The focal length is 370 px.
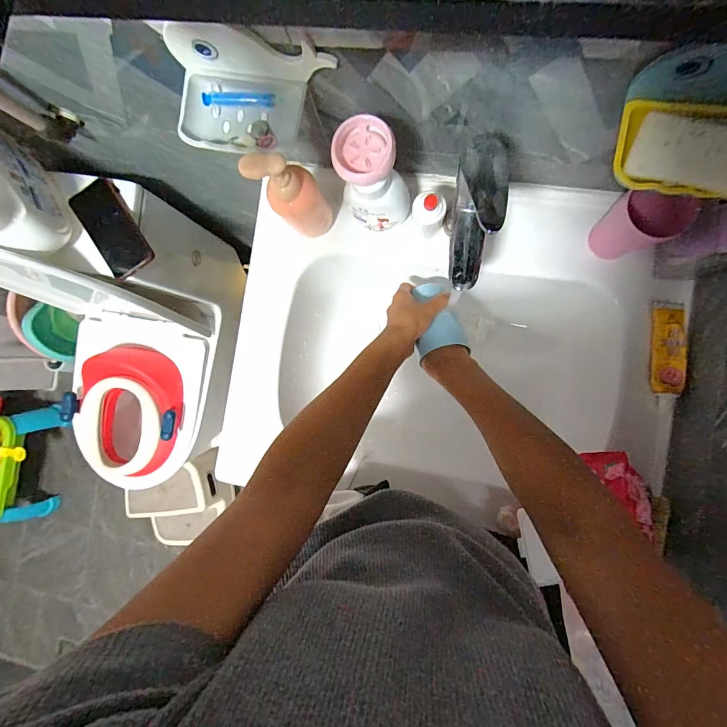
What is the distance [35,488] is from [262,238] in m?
1.432

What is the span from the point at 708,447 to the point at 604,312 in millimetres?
193

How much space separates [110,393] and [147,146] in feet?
2.024

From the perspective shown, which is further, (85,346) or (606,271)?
(85,346)

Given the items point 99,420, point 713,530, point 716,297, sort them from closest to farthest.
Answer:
point 713,530 < point 716,297 < point 99,420

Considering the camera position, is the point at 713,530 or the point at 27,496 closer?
the point at 713,530

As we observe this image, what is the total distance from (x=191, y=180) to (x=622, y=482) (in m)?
0.781

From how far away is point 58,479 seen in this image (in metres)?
1.366

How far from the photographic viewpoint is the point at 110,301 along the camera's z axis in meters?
0.904

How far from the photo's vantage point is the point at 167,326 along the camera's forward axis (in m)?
0.919

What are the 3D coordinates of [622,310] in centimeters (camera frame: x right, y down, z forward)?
(34.0, -7.0, 48.6)

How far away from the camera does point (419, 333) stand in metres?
0.480

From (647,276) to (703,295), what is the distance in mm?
62

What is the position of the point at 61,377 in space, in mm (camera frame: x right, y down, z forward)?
(-1082, 50, 1326)

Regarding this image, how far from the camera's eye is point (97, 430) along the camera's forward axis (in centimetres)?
91.5

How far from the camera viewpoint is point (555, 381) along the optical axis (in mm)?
545

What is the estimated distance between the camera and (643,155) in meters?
0.324

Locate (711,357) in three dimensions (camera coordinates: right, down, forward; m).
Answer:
(0.398, -0.007, 0.424)

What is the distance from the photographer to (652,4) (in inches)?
10.53

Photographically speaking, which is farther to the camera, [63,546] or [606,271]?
[63,546]

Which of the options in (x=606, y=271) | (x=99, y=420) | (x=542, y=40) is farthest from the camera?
(x=99, y=420)

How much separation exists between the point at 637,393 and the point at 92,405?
43.39 inches

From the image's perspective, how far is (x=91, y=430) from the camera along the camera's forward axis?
0.908 meters
